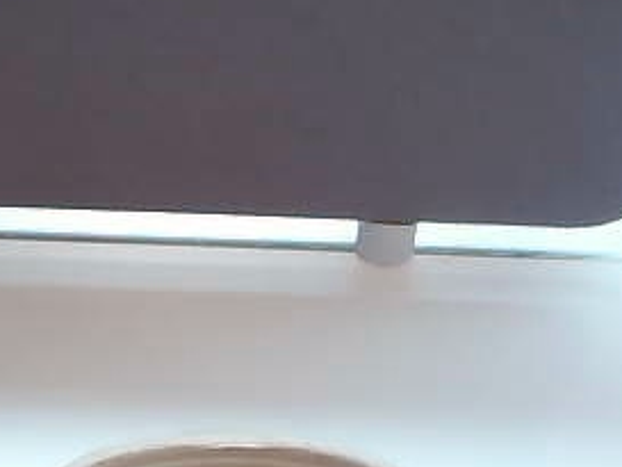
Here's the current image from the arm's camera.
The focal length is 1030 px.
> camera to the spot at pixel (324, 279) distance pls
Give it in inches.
It's roughly 16.3 in from the lens.
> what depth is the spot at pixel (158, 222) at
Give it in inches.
Somewhere near 17.0 in.
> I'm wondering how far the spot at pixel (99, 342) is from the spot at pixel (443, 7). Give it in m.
0.166 m
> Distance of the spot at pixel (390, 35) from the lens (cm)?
Somewhere near 35.2 cm.
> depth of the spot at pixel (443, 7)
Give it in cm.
Approximately 34.7 cm.
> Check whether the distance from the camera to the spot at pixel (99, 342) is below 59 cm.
Yes
